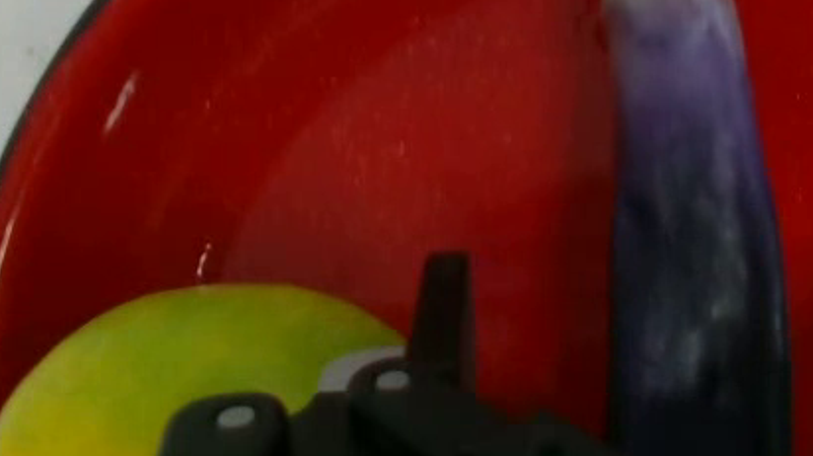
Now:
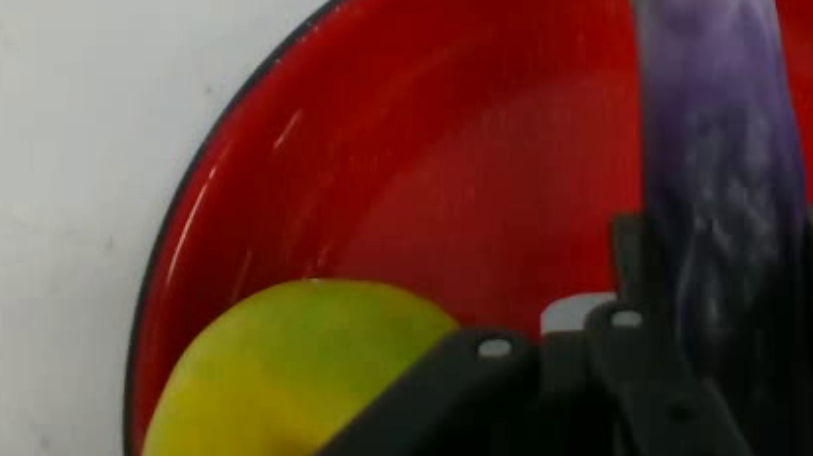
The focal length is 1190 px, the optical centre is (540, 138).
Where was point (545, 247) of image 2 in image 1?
[501, 214]
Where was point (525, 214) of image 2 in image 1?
[472, 172]
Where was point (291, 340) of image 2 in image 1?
[145, 385]
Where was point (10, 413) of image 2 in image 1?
out of view
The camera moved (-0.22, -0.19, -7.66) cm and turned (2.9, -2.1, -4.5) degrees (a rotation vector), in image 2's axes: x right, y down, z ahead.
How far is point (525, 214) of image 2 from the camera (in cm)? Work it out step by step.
Same point in image 1: (472, 172)
Lens distortion: small
Without the rotation = (472, 172) rotated by (-2.9, 2.1, 4.5) degrees = (511, 229)
Shift in y = 229 − 214 = 15 px
Pixels from centre = 229 − 138 = 91 px
Depth = (focal length × move down − pixels from centre × move ahead) / shift = (1190 × (-0.19) − 91 × (-7.66)) / 15 = (-226.1 − (-697.06)) / 15 = 470.96 / 15 = 31.4 cm
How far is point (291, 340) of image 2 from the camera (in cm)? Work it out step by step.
Same point in image 1: (145, 385)
Lens distortion: small
Without the rotation = (145, 385) rotated by (-2.9, 2.1, 4.5) degrees = (168, 415)
Shift in x = 168 − 291 = -123 px
Pixels from centre = 168 − 540 = -372 px
Depth = (focal length × move right − pixels from centre × move ahead) / shift = (1190 × (-0.22) − (-372) × (-7.66)) / (-123) = (-261.8 − 2849.52) / (-123) = -3111.32 / (-123) = 25.3 cm
